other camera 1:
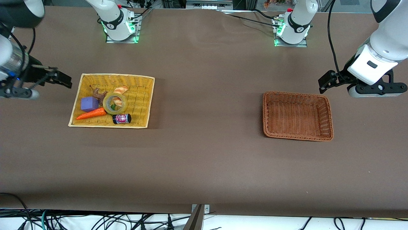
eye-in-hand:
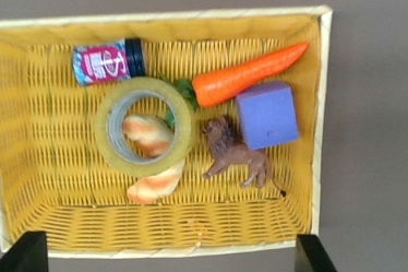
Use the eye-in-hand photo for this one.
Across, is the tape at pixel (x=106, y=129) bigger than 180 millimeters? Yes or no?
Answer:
No.
